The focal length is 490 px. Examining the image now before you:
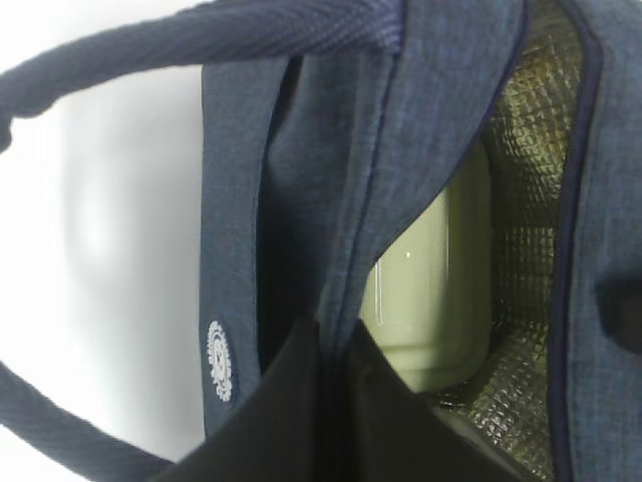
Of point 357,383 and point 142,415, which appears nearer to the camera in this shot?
point 357,383

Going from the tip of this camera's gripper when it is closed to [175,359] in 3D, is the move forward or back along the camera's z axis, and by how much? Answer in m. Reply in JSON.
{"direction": "forward", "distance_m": 0.149}

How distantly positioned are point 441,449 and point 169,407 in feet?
0.766

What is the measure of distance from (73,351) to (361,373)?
0.212 meters

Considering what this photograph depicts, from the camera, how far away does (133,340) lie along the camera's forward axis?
262mm

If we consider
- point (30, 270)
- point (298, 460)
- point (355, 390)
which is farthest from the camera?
point (30, 270)

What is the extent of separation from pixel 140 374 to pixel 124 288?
0.152 feet

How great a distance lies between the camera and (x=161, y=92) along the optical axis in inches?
10.37

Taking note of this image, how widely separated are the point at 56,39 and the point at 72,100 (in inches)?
1.23

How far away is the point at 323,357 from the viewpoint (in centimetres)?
9.7

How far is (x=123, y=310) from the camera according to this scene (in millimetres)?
260

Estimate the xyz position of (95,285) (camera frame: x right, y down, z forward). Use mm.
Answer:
(-115, 31, 255)

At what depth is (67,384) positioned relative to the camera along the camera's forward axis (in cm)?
25.1

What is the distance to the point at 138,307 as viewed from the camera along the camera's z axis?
0.860ft

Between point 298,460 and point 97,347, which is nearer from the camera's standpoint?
point 298,460

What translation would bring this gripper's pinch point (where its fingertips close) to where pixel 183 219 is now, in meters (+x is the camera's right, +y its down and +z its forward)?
(-0.077, -0.034, 0.148)

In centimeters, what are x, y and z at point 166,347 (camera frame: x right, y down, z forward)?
(-8.4, 6.7, 26.7)

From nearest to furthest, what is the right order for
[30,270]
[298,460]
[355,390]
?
[298,460], [355,390], [30,270]

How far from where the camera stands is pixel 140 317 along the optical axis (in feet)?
0.862

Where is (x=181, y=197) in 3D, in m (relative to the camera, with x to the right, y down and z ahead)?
(-0.076, -0.015, 0.268)

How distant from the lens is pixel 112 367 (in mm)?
258

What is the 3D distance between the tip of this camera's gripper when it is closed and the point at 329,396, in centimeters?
2.3

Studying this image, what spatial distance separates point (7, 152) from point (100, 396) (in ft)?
0.426

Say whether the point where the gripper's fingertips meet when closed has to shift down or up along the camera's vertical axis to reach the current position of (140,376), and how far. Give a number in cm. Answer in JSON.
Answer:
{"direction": "down", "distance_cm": 4.9}

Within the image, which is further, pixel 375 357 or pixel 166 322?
pixel 166 322

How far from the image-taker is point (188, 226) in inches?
10.61

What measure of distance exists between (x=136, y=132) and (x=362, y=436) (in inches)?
8.99
